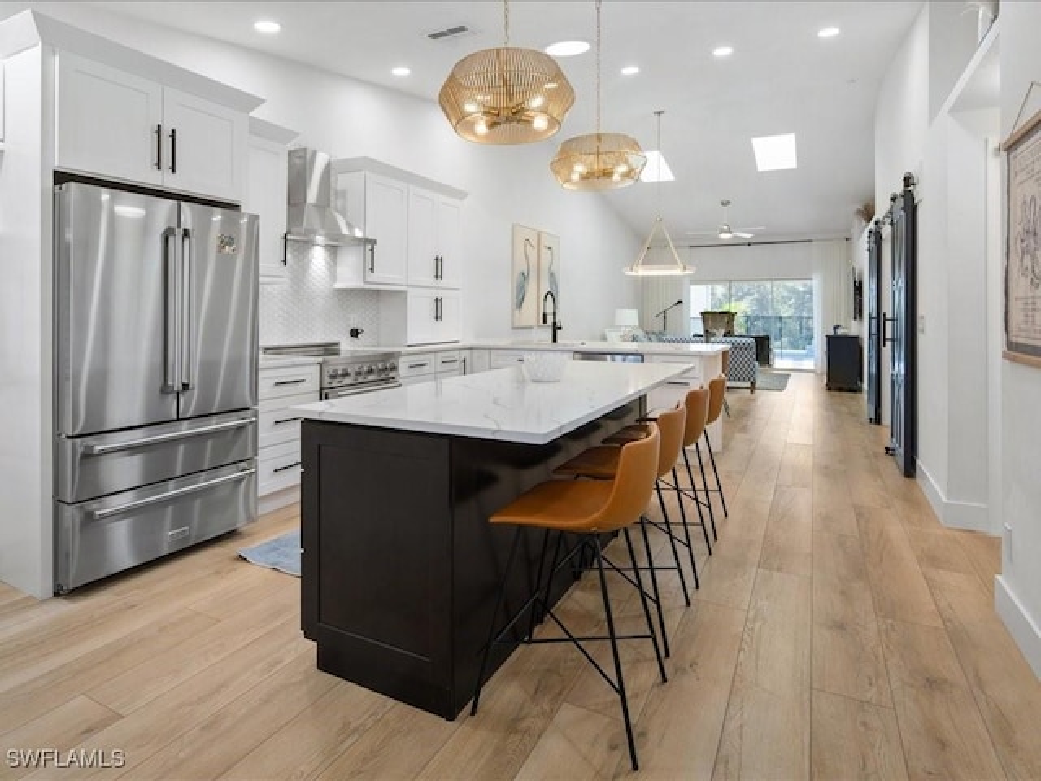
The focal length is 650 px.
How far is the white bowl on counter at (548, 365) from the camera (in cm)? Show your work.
Opposite edges: (523, 358), (569, 358)
Real span ≈ 20.9 cm
Span in pixels = 569 − 523 = 46 px
Distance from the camera = focal length × real span / span in pixels = 650 × 20.9 / 46 = 295.3 cm
